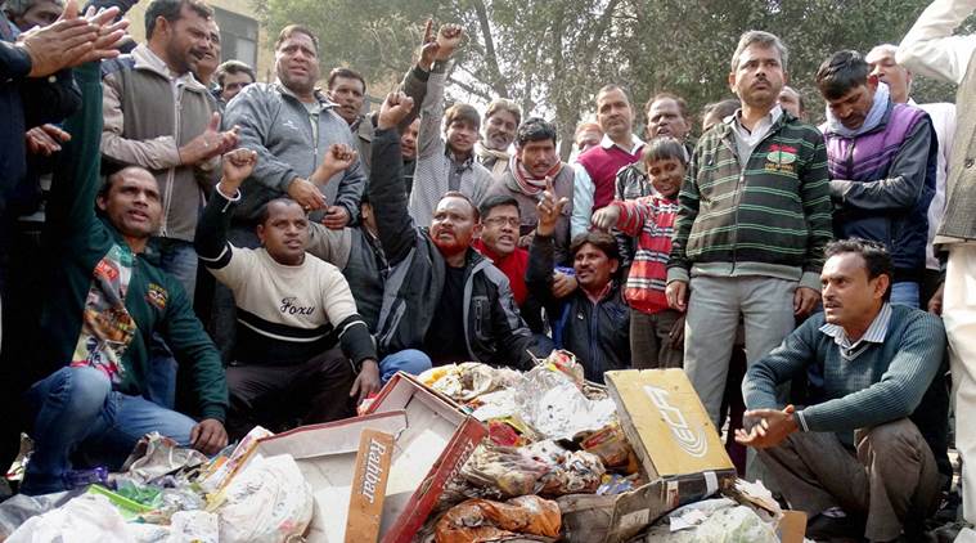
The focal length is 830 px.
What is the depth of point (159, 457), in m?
3.379
